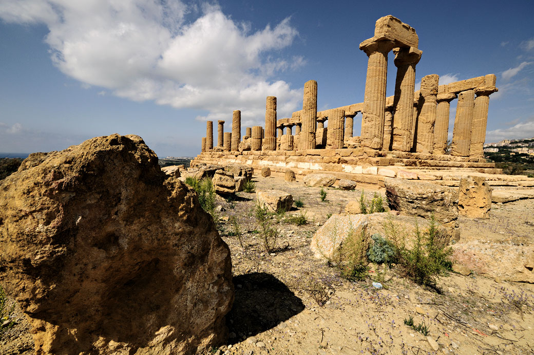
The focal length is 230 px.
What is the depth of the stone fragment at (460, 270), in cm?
252.7
